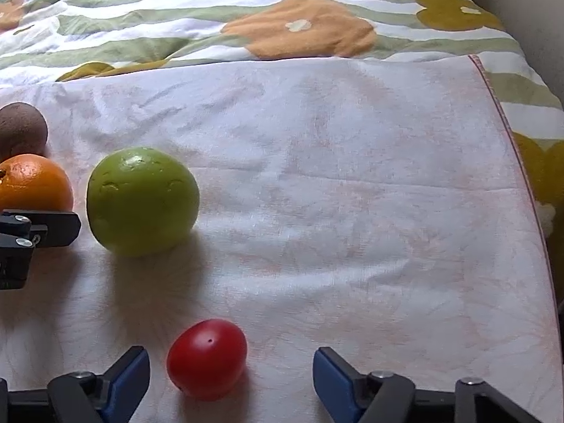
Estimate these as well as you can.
Prompt: Would the red cherry tomato make it through a 8 cm-wide passage? Yes or no?
Response: Yes.

Prompt: Next, the distance between the pale cloth at column 333, row 195 and the red cherry tomato at column 207, row 357.
Response: 11.7 cm.

Prompt: I need to know which is nearer the camera, the pale cloth or the striped flower quilt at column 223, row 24.
Response: The pale cloth.

